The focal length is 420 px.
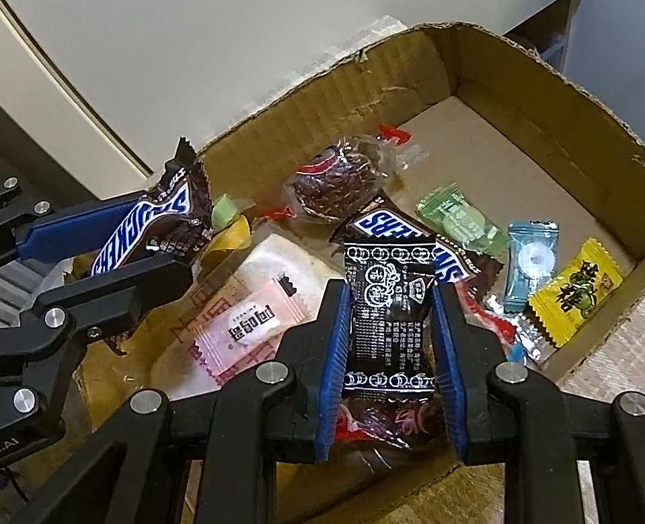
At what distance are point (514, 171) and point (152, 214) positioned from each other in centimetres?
17.9

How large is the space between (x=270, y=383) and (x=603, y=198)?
0.178 metres

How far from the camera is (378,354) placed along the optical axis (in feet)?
0.402

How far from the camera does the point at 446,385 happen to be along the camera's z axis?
0.284ft

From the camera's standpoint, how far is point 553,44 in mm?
530

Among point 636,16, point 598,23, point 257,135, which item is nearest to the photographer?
point 257,135

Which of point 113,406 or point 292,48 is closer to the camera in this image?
point 113,406

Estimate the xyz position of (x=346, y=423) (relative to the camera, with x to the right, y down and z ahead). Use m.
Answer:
(0.007, 0.058, 0.140)

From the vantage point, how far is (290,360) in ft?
0.300

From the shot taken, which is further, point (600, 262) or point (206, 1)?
point (206, 1)

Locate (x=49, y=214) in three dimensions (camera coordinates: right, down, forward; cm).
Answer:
(-10.3, -1.2, 13.1)

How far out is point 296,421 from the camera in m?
0.076

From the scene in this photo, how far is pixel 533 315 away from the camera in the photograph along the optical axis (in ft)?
0.552

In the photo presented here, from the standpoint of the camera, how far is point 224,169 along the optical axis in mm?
205

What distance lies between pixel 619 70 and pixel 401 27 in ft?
1.543

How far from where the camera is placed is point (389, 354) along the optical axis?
0.400 feet

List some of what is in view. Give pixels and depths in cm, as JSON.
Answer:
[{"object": "yellow packet", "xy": [574, 292], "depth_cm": 16.0}, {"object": "pink packet", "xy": [247, 322], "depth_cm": 16.4}, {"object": "small black snack packet", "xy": [388, 322], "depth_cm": 12.2}, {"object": "box", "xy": [584, 99], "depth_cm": 14.3}, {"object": "dark red packet", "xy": [339, 181], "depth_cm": 19.5}, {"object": "green packet", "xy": [461, 222], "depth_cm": 19.2}]

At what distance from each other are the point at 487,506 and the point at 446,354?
0.394 feet
